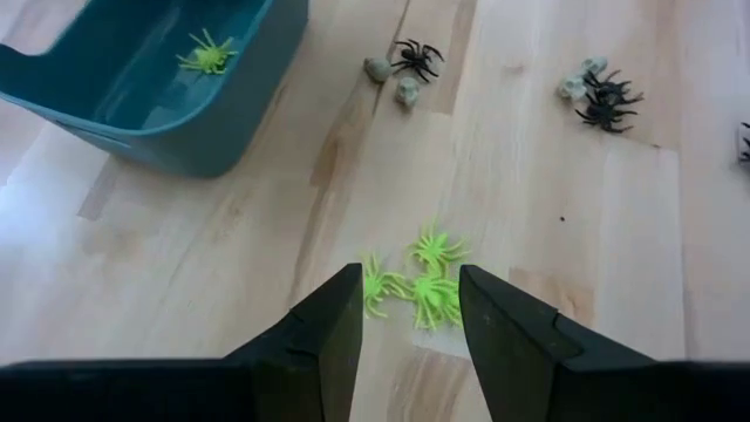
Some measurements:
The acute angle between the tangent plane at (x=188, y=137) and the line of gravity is 12°.
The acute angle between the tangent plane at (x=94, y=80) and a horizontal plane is 75°.
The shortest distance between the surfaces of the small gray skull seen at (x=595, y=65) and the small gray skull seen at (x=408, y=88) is 105 mm.
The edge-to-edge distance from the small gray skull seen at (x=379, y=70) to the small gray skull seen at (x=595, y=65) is 117 mm.
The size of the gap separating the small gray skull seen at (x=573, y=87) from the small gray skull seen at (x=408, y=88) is 86 mm.
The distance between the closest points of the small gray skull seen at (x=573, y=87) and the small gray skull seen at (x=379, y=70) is 100 mm.
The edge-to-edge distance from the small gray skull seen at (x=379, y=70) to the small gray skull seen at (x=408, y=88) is 11 mm.
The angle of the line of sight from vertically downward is 21°.
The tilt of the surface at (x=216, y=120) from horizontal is 79°.
